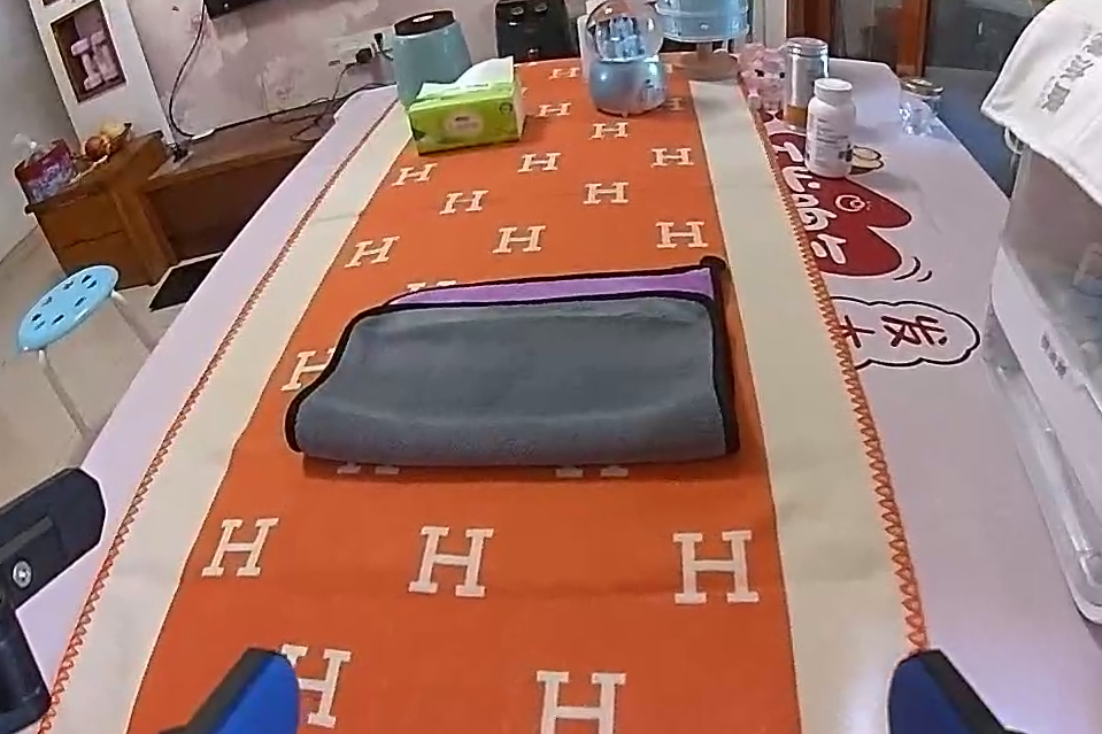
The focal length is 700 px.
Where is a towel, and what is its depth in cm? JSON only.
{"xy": [523, 384], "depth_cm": 47.9}
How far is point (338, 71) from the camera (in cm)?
219.6
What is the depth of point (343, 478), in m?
0.452
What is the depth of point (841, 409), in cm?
45.2
